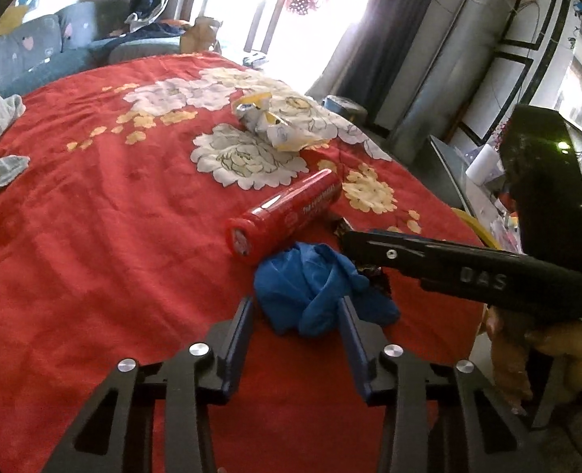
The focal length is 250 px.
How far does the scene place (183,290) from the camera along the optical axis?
4.80 inches

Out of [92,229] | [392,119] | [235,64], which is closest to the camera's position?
[92,229]

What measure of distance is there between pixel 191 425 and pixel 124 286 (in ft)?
0.31

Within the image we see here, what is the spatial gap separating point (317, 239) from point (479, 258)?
0.11 metres

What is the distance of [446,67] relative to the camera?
1176 mm

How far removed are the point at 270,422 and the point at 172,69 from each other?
0.54 m

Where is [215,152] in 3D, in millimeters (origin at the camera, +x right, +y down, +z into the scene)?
(-69, -77, 211)

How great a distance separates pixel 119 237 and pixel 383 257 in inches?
6.22

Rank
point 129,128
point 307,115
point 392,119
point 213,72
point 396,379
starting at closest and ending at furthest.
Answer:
point 396,379
point 129,128
point 307,115
point 213,72
point 392,119

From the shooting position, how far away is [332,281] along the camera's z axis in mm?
121

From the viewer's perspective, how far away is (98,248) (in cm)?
11.7

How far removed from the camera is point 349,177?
0.809 ft

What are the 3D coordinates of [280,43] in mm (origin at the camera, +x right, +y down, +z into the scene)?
(-120, -1992, 1992)

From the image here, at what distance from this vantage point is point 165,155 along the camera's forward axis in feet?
0.62

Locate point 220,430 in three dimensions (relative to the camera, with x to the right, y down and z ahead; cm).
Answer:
(-3.2, 8.5, 8.1)

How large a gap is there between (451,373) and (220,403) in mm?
76

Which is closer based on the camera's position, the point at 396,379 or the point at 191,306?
the point at 396,379

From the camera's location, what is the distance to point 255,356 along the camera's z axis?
0.361ft

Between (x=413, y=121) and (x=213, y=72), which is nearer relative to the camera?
(x=213, y=72)

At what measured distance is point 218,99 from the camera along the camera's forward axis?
0.29m

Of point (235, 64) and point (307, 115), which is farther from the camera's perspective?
point (235, 64)

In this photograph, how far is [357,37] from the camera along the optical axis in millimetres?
1397

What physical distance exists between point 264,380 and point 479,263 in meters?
0.11
